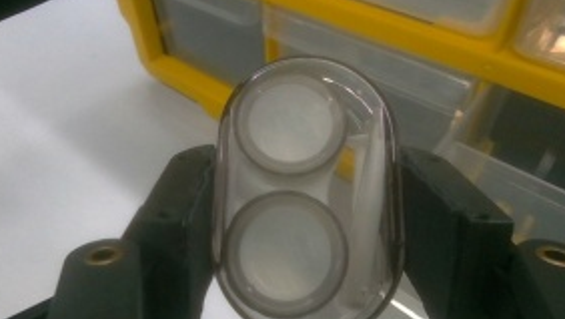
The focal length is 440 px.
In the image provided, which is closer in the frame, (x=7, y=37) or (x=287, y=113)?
(x=287, y=113)

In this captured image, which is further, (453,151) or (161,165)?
(161,165)

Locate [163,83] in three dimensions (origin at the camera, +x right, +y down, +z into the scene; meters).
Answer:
(-0.100, -0.064, 0.361)

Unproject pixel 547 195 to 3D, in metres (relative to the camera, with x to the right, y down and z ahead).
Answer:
(0.093, 0.013, 0.156)

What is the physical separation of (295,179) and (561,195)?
118mm

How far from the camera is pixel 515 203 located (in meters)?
0.166

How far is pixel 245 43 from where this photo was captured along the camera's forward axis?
0.277 m

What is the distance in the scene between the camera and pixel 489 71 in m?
0.176

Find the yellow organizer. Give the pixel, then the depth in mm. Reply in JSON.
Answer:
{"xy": [463, 39], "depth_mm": 180}

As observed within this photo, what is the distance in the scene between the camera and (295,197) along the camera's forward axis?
0.260 ft

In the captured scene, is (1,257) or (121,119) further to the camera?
(121,119)

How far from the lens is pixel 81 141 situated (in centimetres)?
31.6

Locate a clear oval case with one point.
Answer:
(305, 199)

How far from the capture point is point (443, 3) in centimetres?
18.1

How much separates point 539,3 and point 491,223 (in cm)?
12.8

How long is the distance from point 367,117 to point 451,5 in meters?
0.120

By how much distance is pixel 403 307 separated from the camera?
227 mm

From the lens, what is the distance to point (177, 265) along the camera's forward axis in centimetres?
6.8

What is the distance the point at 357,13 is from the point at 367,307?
0.520 ft
